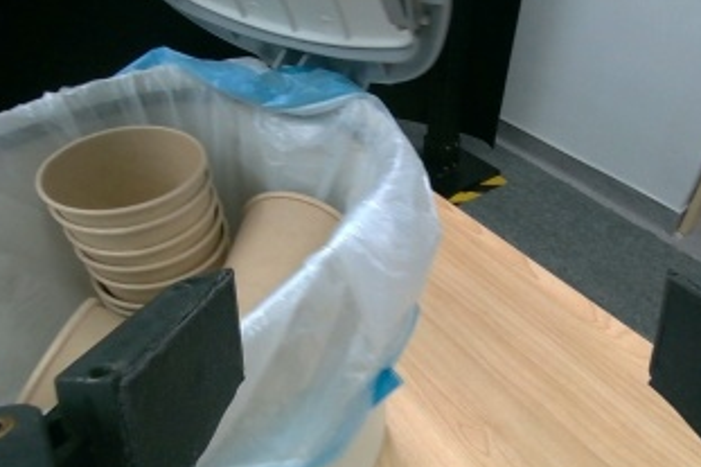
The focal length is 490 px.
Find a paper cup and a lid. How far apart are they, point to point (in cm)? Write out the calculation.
Paper cup: at (122, 177), depth: about 26.3 cm
Lid: at (364, 32), depth: about 21.7 cm
Offset across the image: about 14.6 cm
Depth offset = 26.3 - 21.7 = 4.6 cm
Total distance = sqrt(offset across the image^2 + depth offset^2) = sqrt(14.6^2 + 4.6^2) = 15.3 cm
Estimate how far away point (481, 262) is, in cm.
50.9
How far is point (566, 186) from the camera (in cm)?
166.7
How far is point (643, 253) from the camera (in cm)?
141.8
